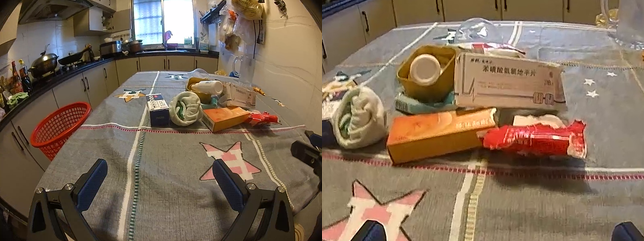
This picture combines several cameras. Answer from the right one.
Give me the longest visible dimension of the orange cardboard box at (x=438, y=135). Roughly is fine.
About 4 inches.

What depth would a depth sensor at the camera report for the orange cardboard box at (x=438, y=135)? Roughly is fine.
About 9 inches.

